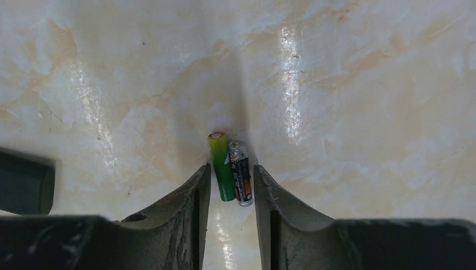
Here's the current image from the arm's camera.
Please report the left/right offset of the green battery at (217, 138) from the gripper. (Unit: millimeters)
left 8
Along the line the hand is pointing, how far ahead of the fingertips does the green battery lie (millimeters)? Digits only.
9
